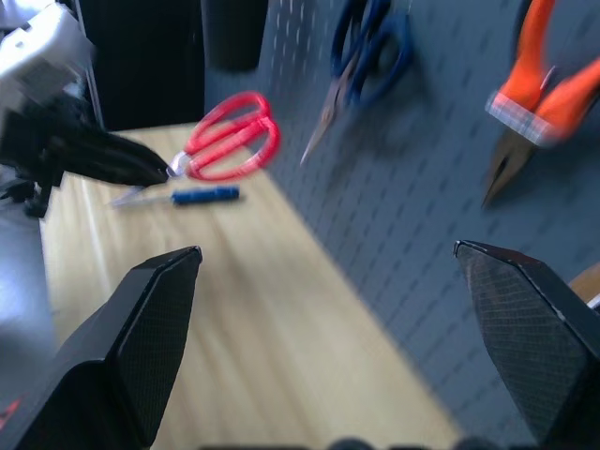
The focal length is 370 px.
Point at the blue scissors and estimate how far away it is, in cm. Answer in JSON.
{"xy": [371, 27], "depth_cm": 26.5}
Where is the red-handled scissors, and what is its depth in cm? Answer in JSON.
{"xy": [207, 147], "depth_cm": 30.3}
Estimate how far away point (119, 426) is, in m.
0.066
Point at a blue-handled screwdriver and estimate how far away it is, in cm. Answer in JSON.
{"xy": [223, 192], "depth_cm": 49.5}
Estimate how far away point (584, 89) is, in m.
0.171
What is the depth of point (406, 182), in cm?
30.7
